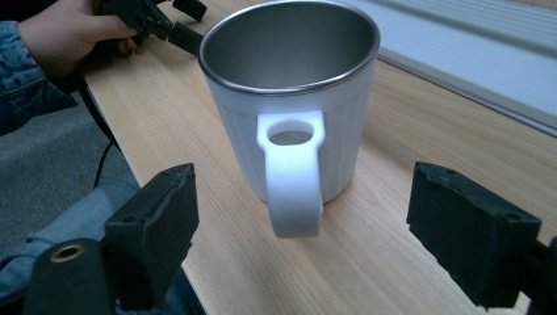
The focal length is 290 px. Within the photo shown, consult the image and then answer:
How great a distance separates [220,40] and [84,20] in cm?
22.6

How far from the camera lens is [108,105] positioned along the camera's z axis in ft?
0.946

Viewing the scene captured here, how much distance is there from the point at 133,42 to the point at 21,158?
123.0cm

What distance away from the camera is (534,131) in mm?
211

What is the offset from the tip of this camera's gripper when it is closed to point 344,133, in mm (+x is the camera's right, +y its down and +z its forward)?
(24, -18, 29)

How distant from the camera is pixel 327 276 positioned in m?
0.162

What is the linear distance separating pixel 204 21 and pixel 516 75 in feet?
1.168

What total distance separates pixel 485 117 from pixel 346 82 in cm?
17.5

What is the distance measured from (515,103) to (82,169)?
1288 mm

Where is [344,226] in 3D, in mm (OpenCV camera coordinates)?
(42, 44, 180)

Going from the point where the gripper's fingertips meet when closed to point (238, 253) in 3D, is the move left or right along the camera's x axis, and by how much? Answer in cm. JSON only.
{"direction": "left", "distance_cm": 3.3}

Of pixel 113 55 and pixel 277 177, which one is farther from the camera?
pixel 113 55

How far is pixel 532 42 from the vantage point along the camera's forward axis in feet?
0.833

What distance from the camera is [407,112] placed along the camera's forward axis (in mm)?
238

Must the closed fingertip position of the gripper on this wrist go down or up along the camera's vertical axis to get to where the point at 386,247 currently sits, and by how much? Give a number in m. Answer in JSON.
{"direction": "down", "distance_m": 0.047}

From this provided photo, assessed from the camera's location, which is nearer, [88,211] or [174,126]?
[174,126]

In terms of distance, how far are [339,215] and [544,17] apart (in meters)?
0.294

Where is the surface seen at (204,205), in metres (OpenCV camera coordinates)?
(-0.052, 0.034, 0.201)

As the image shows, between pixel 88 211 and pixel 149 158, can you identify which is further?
pixel 88 211

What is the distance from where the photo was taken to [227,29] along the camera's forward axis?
6.06 inches

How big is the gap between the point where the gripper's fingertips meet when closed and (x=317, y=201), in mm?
13

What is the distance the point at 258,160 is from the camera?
0.153 metres

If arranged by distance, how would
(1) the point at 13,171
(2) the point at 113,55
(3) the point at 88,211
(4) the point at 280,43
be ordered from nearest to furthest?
(4) the point at 280,43
(3) the point at 88,211
(2) the point at 113,55
(1) the point at 13,171

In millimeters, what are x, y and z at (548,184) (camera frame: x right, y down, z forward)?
(175, 18, 184)

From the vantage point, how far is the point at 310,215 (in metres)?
0.108

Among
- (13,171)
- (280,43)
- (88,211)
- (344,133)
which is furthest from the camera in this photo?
(13,171)

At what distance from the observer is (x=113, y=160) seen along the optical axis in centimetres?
110.6
